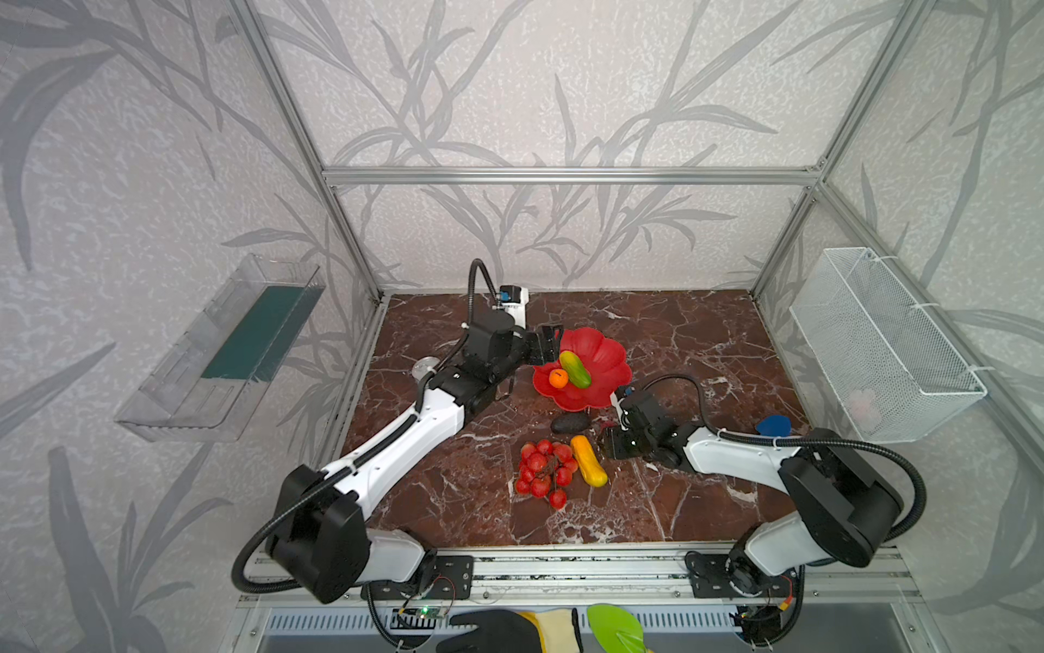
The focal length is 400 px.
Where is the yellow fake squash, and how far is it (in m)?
(595, 473), 0.845 m
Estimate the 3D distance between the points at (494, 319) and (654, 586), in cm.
58.8
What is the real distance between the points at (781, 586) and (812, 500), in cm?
43.0
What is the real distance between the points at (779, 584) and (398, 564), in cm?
68.2
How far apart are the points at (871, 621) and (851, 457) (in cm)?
49.5
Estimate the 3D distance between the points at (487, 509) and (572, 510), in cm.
17.9
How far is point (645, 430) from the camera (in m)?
0.713
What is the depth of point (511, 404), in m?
0.994
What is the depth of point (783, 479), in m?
0.472
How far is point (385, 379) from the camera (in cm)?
104.6
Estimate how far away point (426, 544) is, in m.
0.657
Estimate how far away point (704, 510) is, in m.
0.845
